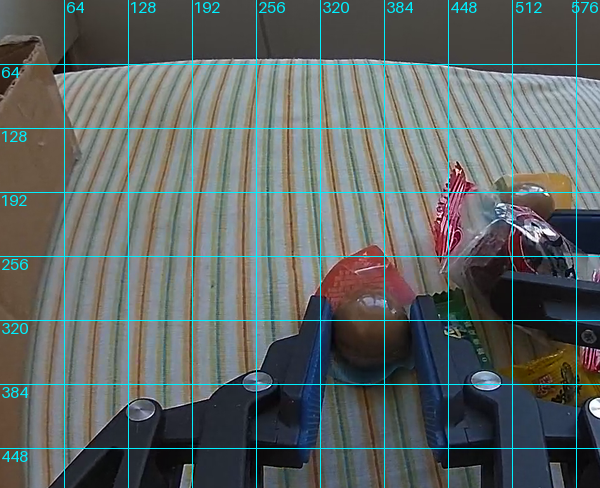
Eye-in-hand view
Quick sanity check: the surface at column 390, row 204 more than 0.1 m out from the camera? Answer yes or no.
yes

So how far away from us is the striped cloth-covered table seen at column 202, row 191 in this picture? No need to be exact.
0.16 m

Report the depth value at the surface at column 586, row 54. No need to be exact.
0.54 m

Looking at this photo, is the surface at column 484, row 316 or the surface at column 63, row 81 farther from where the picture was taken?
the surface at column 63, row 81

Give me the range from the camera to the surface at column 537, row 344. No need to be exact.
0.12 m

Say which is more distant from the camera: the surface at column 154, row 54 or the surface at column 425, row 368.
the surface at column 154, row 54

